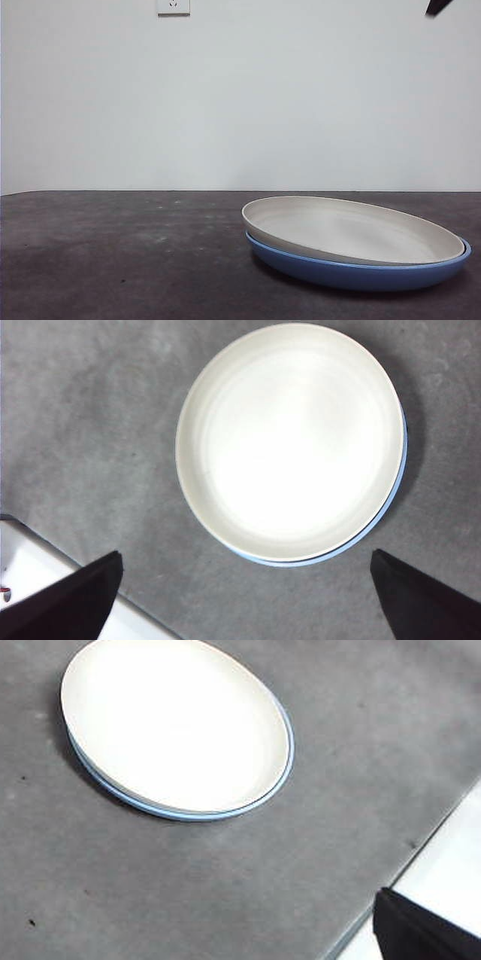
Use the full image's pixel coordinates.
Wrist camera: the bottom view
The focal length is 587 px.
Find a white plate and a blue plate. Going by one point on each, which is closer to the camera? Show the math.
White plate: at (177, 722), depth ~ 52.4 cm
Blue plate: at (181, 818), depth ~ 45.8 cm
Compare the depths: 45.8 < 52.4
Closer to the camera: blue plate
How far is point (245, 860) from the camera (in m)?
0.465
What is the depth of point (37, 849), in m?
0.433
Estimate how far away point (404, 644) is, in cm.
68.6
